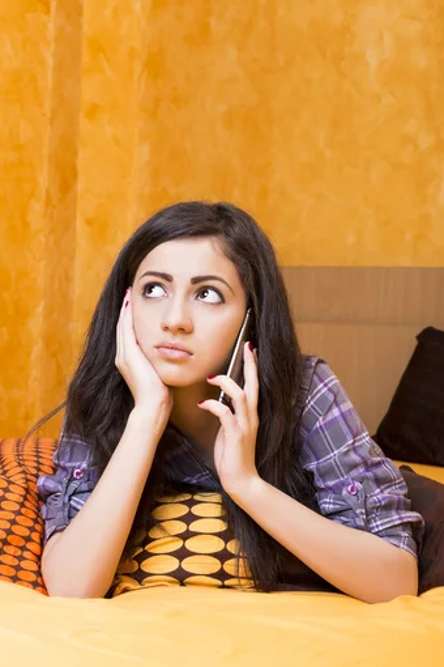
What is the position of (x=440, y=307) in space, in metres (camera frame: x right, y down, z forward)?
(0.81, -0.09, 3.66)

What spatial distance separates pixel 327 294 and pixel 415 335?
18.1 inches

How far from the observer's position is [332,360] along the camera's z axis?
3.72 metres

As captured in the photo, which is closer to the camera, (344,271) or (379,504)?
(379,504)

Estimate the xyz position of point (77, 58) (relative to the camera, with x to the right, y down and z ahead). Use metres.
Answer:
(-0.64, -1.21, 4.37)

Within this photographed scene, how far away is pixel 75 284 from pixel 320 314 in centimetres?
119

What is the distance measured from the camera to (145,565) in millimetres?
1516

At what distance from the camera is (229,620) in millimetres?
1247

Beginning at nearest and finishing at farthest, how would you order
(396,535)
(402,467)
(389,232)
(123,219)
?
(396,535)
(402,467)
(389,232)
(123,219)

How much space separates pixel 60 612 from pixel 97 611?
0.15 ft

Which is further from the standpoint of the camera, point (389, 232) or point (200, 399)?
point (389, 232)

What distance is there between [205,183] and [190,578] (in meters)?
3.07

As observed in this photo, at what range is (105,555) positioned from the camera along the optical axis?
4.60 feet

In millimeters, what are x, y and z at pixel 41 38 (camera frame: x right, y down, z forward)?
(-775, -1262, 4246)

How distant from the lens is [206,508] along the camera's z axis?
1.54m

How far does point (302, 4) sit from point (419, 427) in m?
1.94

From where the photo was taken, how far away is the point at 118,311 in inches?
65.5

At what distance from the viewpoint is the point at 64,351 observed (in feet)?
14.6

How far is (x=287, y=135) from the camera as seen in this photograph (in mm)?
4137

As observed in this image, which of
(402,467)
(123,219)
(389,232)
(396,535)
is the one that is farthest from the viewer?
(123,219)

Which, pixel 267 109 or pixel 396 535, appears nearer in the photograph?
pixel 396 535

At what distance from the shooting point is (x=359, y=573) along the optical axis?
1400 millimetres

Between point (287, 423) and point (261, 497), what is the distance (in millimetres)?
152
